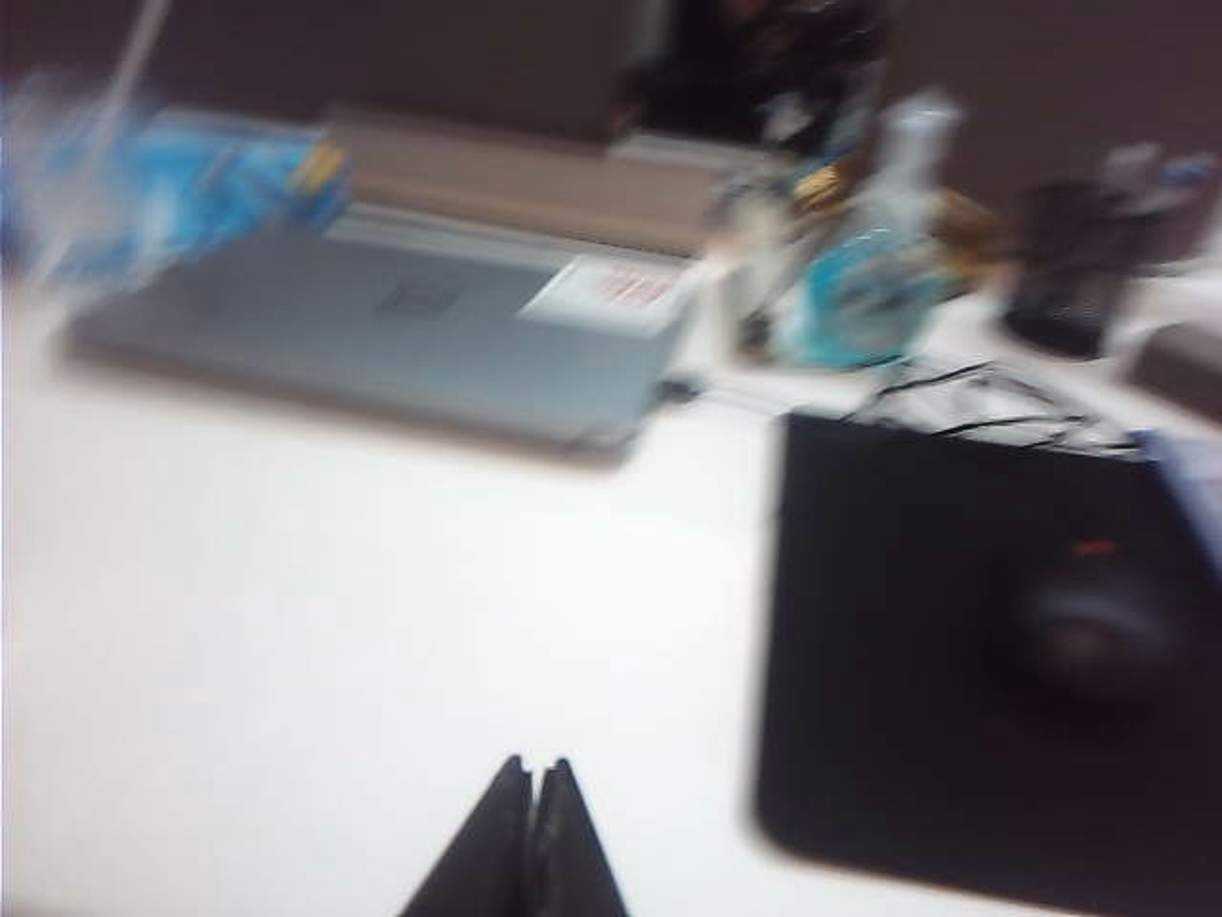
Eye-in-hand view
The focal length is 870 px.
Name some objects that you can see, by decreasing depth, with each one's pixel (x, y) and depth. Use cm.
blue plastic bag: [168, 188], 64.7 cm
clear blue bottle: [867, 297], 54.2 cm
gray laptop: [409, 331], 50.4 cm
black cable: [678, 388], 50.1 cm
black computer mouse: [1089, 627], 31.7 cm
black mouse pad: [902, 734], 29.9 cm

